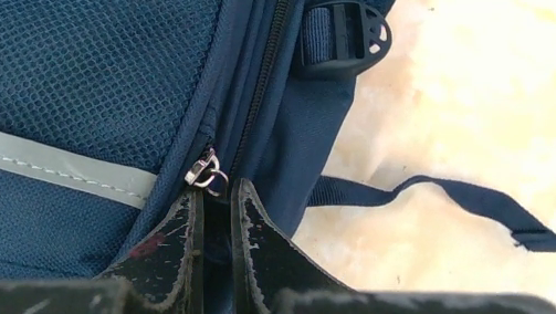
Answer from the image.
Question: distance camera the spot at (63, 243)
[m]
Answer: 0.115

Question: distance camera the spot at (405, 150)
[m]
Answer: 0.249

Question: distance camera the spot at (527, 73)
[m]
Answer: 0.268

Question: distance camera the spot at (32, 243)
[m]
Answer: 0.113

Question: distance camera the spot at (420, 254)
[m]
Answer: 0.242

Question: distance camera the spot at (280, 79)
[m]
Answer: 0.156

